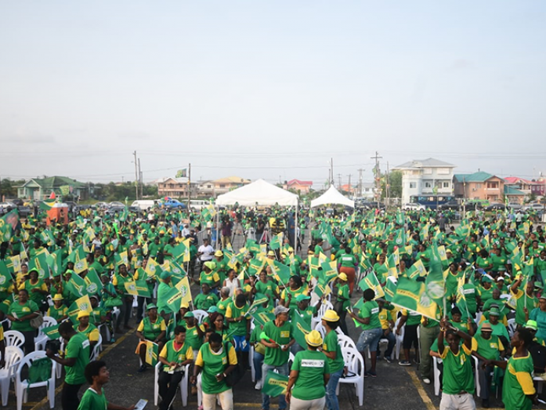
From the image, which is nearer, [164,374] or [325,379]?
[325,379]

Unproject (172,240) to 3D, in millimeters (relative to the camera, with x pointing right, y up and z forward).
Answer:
(-3212, -1134, 15312)

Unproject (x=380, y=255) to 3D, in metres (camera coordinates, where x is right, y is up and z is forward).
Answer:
(2.69, -1.26, 11.85)

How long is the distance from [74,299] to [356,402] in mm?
5519

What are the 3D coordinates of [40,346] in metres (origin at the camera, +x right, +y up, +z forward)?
(-3.94, -2.39, 8.13)

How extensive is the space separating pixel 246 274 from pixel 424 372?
4.58 meters

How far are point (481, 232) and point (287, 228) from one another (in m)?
9.73

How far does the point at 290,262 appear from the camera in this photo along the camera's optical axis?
12.0m

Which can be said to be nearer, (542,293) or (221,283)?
(542,293)

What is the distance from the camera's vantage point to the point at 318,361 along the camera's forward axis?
16.6 feet

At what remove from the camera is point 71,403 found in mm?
5518

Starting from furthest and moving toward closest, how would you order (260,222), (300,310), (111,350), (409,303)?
(260,222), (111,350), (300,310), (409,303)

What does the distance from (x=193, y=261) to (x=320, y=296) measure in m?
7.91

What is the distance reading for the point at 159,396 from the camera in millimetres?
6635

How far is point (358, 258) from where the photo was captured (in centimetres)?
1427

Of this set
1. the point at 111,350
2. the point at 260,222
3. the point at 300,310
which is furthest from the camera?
the point at 260,222

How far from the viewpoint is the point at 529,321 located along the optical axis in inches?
249

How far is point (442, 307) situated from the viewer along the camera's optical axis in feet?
18.9

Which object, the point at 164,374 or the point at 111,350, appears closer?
the point at 164,374

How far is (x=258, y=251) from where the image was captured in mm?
13448

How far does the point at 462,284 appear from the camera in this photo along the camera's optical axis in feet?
26.1

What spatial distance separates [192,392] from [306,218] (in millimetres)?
31999

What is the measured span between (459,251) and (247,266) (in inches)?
292
